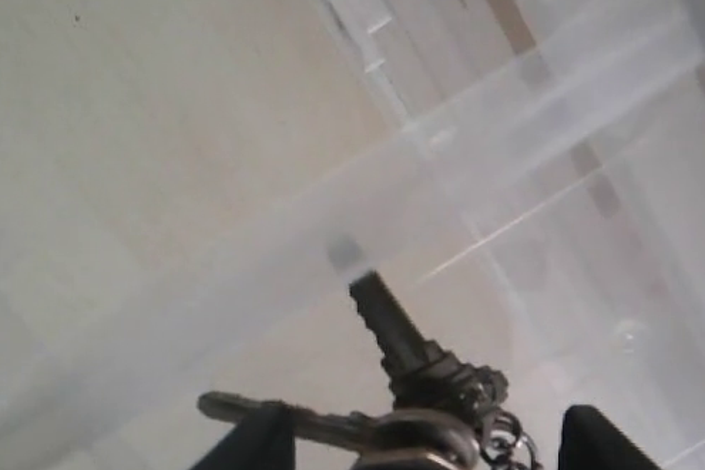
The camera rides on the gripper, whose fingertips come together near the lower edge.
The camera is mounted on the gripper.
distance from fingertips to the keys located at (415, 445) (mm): 17
